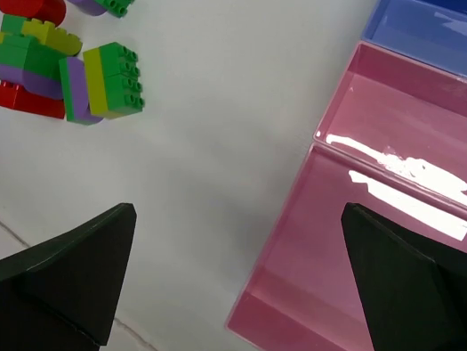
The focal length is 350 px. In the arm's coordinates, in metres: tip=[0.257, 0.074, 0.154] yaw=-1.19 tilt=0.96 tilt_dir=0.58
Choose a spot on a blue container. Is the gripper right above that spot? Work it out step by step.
Blue container: pixel (447, 13)
Going straight down, the gripper lands at: (287, 199)
Error right in the picture ≈ 0.132 m
Error up in the picture ≈ 0.150 m
Picture right, in the arm's axes = (cos(yaw), sin(yaw)) = (cos(-1.19), sin(-1.19)) = (0.372, -0.928)
Picture up, in the arm's axes = (-sin(yaw), cos(yaw)) = (0.928, 0.372)
Move = error right * picture right + error up * picture up = 0.132 * (0.372, -0.928) + 0.150 * (0.928, 0.372) = (0.188, -0.067) m
Goal = tip + move = (0.257, 0.074) + (0.188, -0.067) = (0.445, 0.007) m
Distance to move = sqrt(0.188^2 + (-0.067)^2) = 0.200 m
Lined up (within 0.02 m)? 0.200 >= 0.02, so no
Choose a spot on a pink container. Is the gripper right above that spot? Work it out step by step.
Pink container: pixel (418, 145)
Going straight down, the gripper lands at: (287, 199)
Error right in the picture ≈ 0.107 m
Error up in the picture ≈ 0.043 m
Picture right, in the arm's axes = (cos(yaw), sin(yaw)) = (cos(-1.19), sin(-1.19)) = (0.372, -0.928)
Picture up, in the arm's axes = (-sin(yaw), cos(yaw)) = (0.928, 0.372)
Move = error right * picture right + error up * picture up = 0.107 * (0.372, -0.928) + 0.043 * (0.928, 0.372) = (0.080, -0.083) m
Goal = tip + move = (0.257, 0.074) + (0.080, -0.083) = (0.337, -0.009) m
Distance to move = sqrt(0.080^2 + (-0.083)^2) = 0.115 m
Lined up (within 0.02 m)? 0.115 >= 0.02, so no
